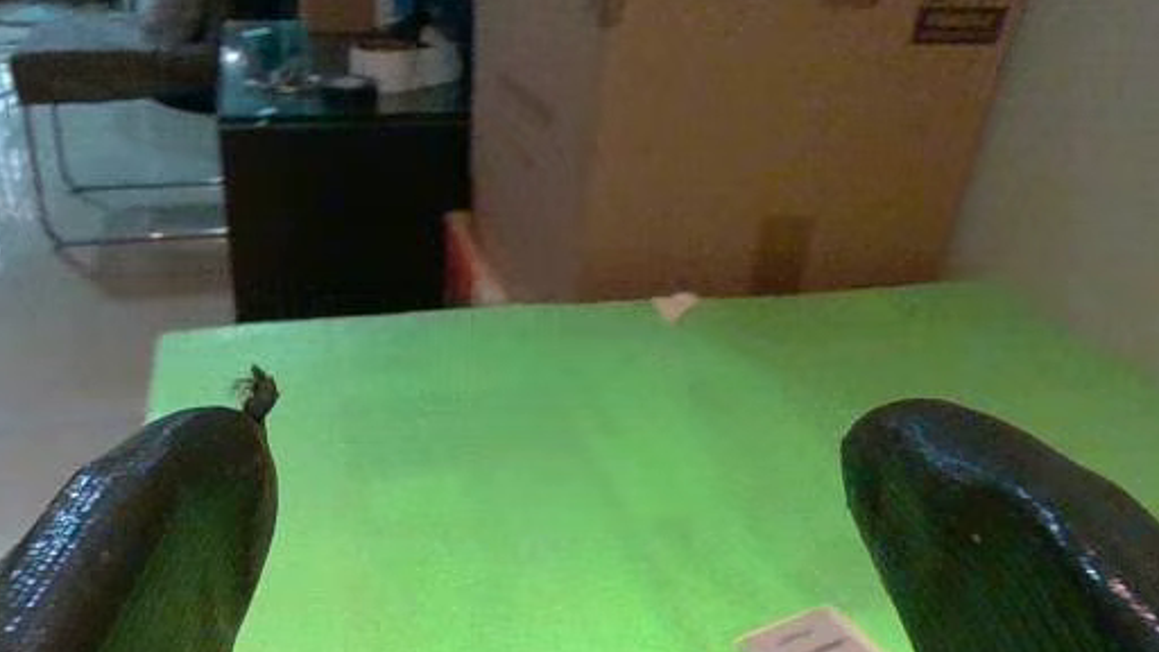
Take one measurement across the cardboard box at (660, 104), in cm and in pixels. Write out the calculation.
True span ≈ 43.5 cm
Opposite edges: (476, 94), (984, 122)
Apparent span = √((984 − 476)² + (122 − 94)²) = 509 px
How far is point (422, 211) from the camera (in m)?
0.978
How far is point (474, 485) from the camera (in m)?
0.453
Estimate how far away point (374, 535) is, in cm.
41.6
